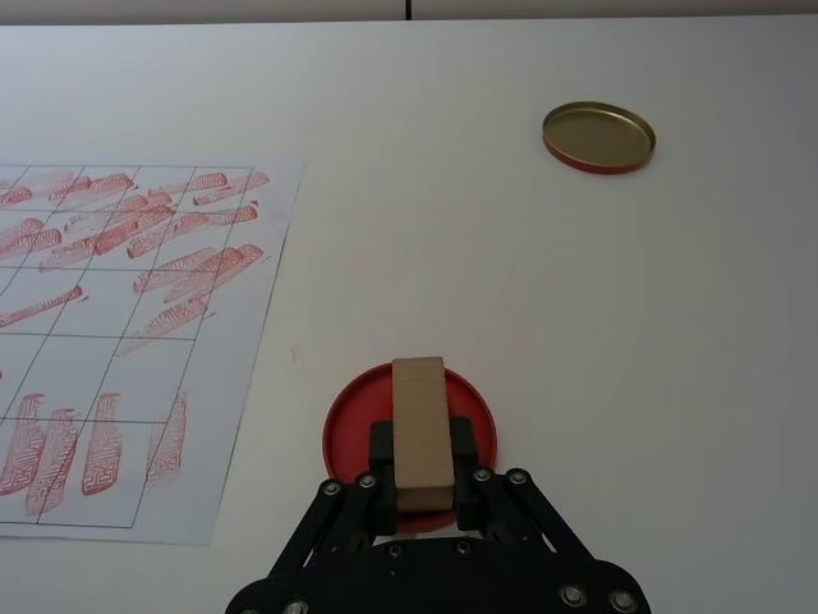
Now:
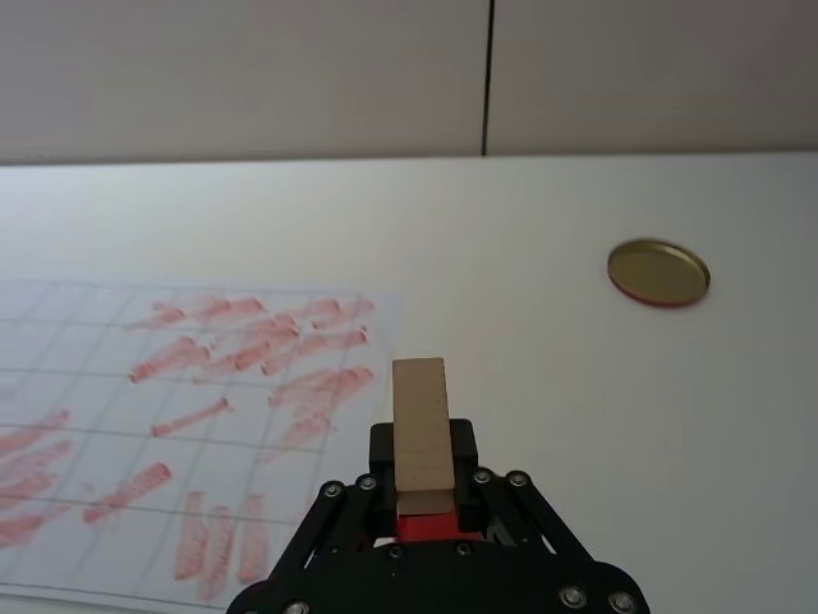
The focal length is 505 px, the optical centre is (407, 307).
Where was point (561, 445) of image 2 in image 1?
[481, 322]
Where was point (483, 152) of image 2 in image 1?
[408, 16]
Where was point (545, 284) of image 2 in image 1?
[470, 152]
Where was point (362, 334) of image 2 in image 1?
[253, 209]
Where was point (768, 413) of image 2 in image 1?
[712, 281]
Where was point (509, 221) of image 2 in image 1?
[433, 86]
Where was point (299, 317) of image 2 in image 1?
[177, 193]
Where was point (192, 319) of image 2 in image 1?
[42, 198]
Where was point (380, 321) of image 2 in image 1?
[275, 195]
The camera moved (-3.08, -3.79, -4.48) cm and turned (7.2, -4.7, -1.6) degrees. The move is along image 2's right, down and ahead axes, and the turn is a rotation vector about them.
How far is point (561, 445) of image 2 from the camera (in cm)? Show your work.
Match in image 1: (481, 322)
Lens distortion: small
Without the rotation = (481, 322) rotated by (-7.2, 4.7, 1.6) degrees = (524, 390)
Shift in y = 390 - 445 = -55 px
Pixels from centre = 390 - 307 = 83 px
Depth = (focal length · move down - pixels from centre · move ahead) / shift = (505 · (-3.79) - 83 · (-4.48)) / (-55) = (-1913.95 - (-371.84)) / (-55) = -1542.11 / (-55) = 28.0 cm
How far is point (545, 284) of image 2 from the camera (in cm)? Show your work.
Match in image 1: (470, 152)
Lens distortion: small
Without the rotation = (470, 152) rotated by (-7.2, 4.7, 1.6) degrees = (514, 220)
Shift in y = 220 - 284 = -64 px
Pixels from centre = 220 - 307 = -87 px
Depth = (focal length · move down - pixels from centre · move ahead) / shift = (505 · (-3.79) - (-87) · (-4.48)) / (-64) = (-1913.95 - 389.76) / (-64) = -2303.71 / (-64) = 36.0 cm
